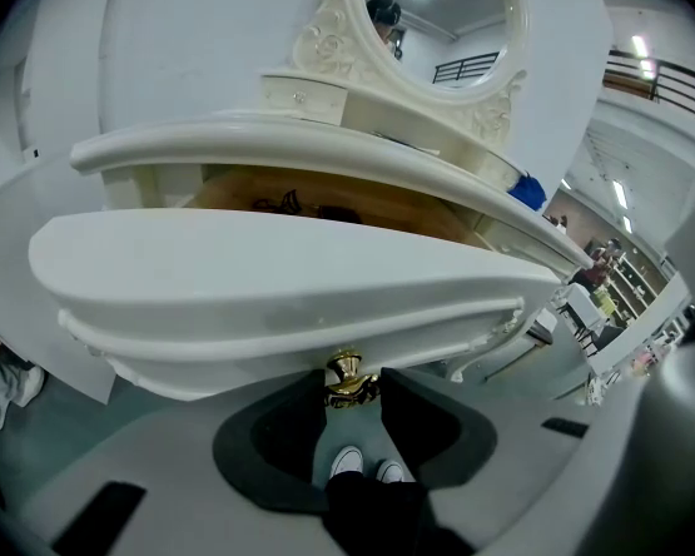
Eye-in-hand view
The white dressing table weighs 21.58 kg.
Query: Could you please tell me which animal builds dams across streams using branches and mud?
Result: The beaver builds dams across streams using branches and mud.
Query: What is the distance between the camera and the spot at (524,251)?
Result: 24.3 centimeters
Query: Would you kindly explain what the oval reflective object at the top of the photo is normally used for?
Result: It is a mirror, normally used for seeing one's own reflection.
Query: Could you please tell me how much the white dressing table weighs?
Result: The white dressing table weighs 21.58 kg.
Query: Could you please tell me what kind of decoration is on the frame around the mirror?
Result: Carved floral scrollwork
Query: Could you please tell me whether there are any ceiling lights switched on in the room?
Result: Yes, there are.
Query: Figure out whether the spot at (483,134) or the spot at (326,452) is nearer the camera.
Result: the spot at (483,134)
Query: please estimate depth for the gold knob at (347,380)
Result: 9.0 centimeters
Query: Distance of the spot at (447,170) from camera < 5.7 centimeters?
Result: no
